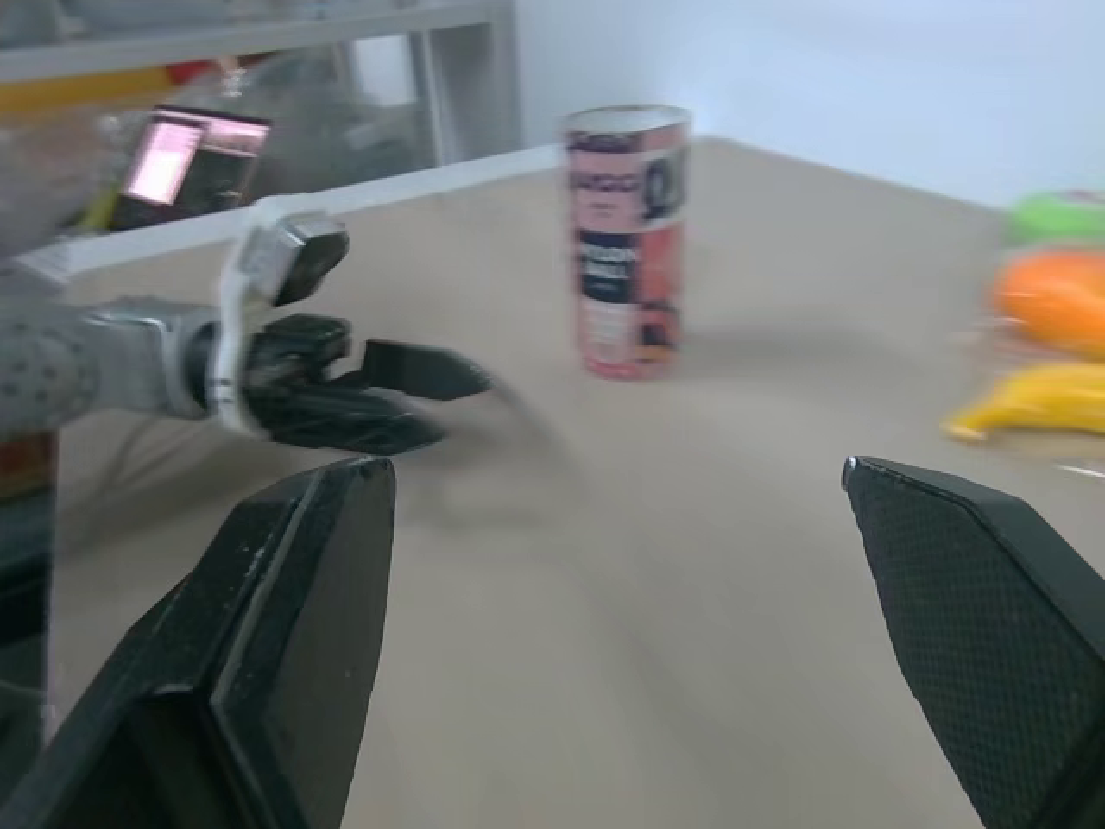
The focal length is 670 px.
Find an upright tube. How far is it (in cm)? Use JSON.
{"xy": [625, 242], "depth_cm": 35.5}
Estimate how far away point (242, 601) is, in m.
0.061
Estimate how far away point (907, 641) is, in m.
0.086
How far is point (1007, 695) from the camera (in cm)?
6.6
